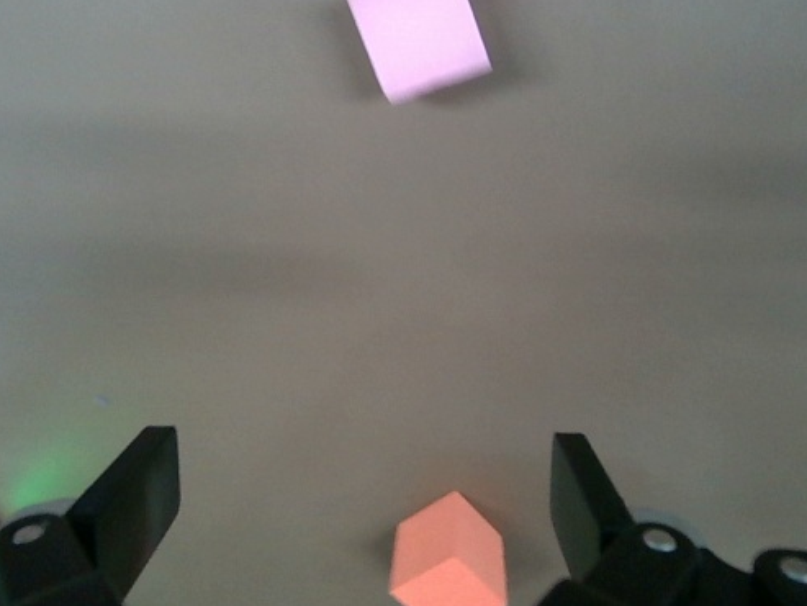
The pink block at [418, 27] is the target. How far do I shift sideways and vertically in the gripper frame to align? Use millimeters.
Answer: right 16 mm; up 150 mm
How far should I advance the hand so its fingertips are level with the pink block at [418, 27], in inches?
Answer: 7.3 in
